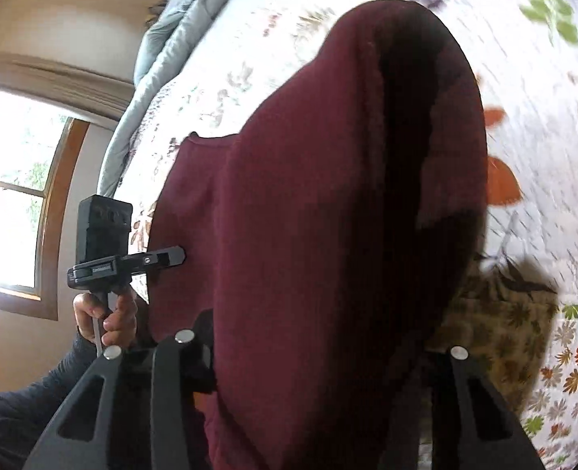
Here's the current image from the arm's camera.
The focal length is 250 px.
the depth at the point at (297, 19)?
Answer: 29.3 centimeters
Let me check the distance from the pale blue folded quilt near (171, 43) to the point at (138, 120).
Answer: 34.8 centimeters
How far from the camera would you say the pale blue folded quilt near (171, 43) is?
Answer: 70.0 centimeters
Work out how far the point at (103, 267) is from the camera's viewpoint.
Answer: 20.0 centimeters
